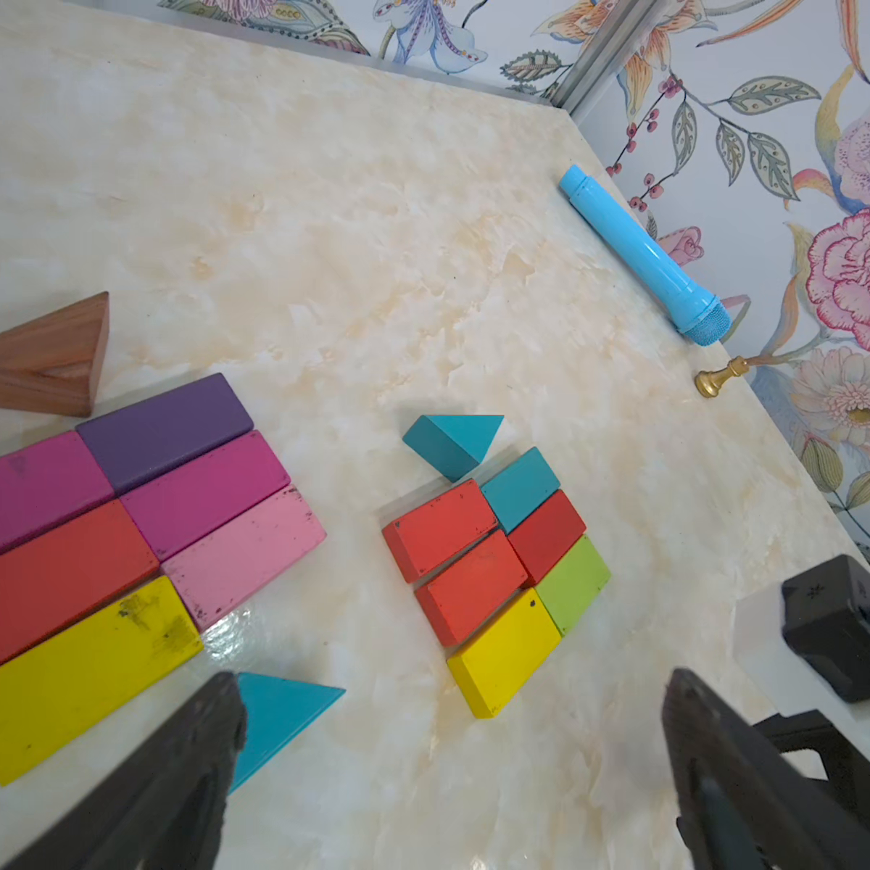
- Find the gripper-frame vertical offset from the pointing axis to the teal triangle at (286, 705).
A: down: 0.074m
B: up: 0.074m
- A
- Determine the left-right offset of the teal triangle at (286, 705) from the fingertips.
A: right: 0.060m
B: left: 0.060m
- B
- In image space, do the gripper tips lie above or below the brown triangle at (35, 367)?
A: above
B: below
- B
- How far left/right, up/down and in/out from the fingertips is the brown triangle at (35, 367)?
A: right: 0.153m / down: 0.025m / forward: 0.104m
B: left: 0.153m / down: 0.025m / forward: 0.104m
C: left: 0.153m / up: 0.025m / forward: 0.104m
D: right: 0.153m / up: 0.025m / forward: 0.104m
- C
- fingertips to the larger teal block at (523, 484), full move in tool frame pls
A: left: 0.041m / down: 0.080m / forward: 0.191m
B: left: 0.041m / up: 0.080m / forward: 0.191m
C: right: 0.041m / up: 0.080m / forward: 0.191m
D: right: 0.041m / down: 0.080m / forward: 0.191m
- D
